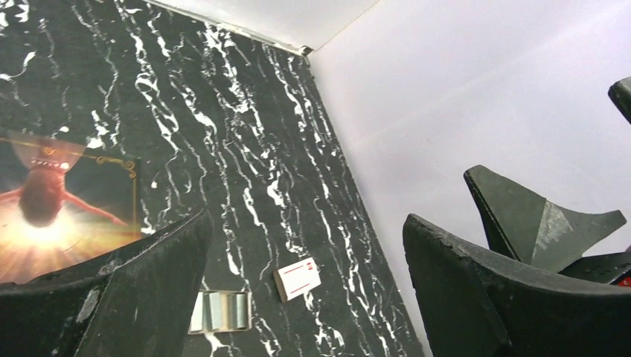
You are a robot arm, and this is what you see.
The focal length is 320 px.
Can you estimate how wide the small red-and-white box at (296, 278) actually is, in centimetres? 4.0 centimetres
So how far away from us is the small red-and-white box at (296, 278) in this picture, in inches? 16.3 inches
